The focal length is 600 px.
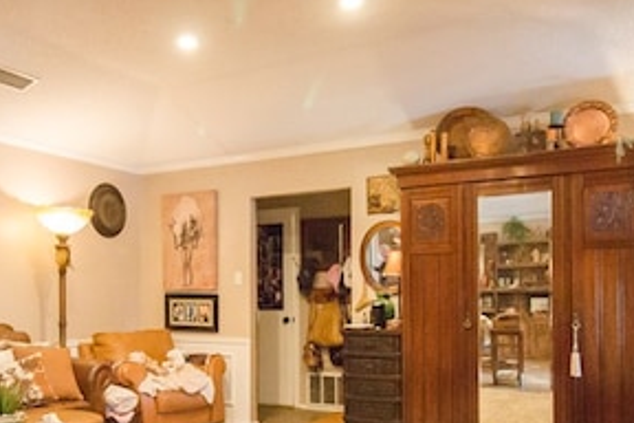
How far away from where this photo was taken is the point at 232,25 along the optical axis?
3.81m

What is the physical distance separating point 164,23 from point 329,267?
374 centimetres

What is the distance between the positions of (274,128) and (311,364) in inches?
106

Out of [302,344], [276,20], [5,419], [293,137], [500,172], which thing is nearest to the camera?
[5,419]

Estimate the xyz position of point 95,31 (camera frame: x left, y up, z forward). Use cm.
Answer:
(138, 108, 376)

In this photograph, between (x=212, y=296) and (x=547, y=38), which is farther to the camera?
(x=212, y=296)

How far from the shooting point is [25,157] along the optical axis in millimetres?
5017

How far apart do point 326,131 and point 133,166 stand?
2.12 metres

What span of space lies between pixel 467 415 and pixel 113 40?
3478mm

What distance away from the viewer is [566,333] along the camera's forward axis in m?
4.21

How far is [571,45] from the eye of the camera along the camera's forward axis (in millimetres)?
4224

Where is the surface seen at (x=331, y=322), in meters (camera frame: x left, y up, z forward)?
(-0.12, -1.24, 6.59)

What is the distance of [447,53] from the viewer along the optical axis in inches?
170

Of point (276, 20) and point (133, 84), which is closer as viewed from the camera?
point (276, 20)

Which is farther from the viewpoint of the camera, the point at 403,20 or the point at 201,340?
the point at 201,340

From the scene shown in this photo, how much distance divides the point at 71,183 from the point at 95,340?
1.50 m

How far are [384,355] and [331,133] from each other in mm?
1990

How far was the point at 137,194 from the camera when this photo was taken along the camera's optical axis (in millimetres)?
6298

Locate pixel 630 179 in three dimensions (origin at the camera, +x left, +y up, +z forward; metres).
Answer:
(-1.92, 0.15, 4.24)

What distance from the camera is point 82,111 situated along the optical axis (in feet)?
15.8

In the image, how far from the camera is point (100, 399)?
13.2 feet

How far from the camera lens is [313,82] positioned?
4715 mm

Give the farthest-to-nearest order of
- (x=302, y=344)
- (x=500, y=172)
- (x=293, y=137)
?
1. (x=302, y=344)
2. (x=293, y=137)
3. (x=500, y=172)
